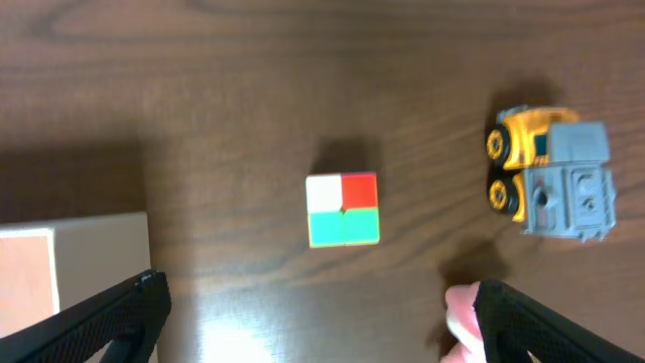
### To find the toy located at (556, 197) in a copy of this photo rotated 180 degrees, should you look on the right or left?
left

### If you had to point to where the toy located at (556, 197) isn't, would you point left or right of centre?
left

